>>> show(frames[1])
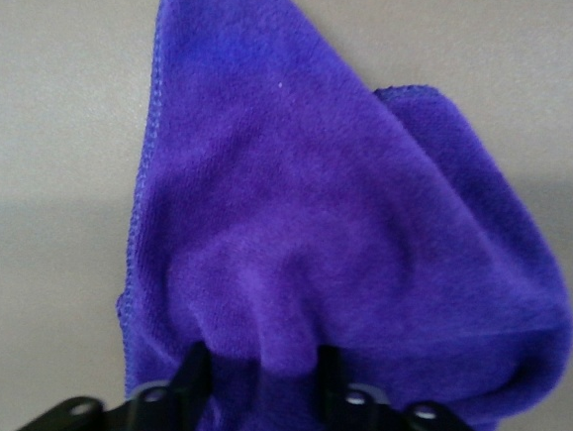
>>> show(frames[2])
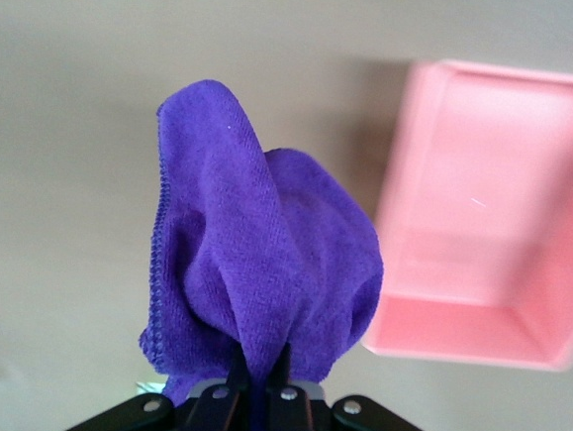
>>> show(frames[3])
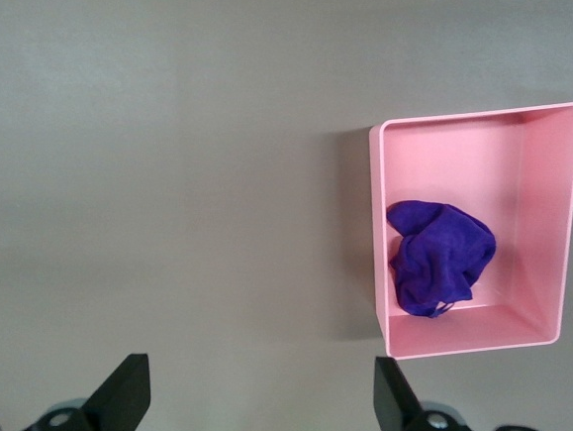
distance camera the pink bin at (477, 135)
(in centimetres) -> 54.6
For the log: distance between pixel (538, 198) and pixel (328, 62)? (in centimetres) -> 35.0
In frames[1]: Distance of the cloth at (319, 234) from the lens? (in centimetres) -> 13.2
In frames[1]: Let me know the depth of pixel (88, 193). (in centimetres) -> 16.1
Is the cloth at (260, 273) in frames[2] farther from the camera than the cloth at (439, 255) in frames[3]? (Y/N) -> N
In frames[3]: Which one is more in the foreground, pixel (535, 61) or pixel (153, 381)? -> pixel (535, 61)
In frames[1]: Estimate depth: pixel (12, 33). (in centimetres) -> 15.4
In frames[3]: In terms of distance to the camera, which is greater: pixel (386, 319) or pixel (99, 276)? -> pixel (99, 276)
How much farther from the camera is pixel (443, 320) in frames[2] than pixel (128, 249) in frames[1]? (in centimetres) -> 35.2
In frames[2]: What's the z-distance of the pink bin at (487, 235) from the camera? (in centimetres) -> 47.9
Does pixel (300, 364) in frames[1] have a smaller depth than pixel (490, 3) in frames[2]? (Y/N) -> Y
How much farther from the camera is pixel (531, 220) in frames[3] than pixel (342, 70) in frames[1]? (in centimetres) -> 42.3
